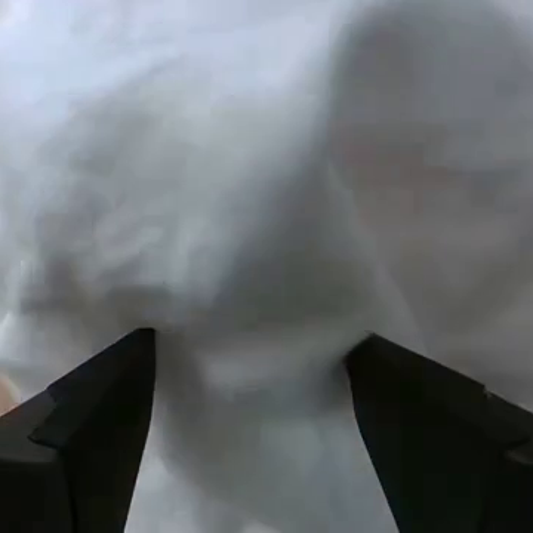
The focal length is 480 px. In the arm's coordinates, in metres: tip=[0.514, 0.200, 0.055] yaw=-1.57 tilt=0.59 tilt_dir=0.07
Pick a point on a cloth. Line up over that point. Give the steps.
Cloth: pixel (246, 369)
Going straight down, the gripper lands at: (258, 354)
Gap right in the image ≈ -0.003 m
Gap up in the image ≈ -0.004 m
Image right, in the arm's axes = (cos(yaw), sin(yaw)) = (cos(-1.57), sin(-1.57)) = (0.001, -1.000)
Image up, in the arm's axes = (-sin(yaw), cos(yaw)) = (1.000, 0.001)
Move = gap right × image right + gap up × image up = -0.003 × (0.001, -1.000) + (-0.004) × (1.000, 0.001) = (-0.004, 0.003) m
New position = tip + move = (0.514, 0.200) + (-0.004, 0.003) = (0.510, 0.203) m
Length of the move = √((-0.004)² + 0.003²) = 0.005 m
Lined up before the move (within 0.02 m)? 0.005 < 0.02, so yes
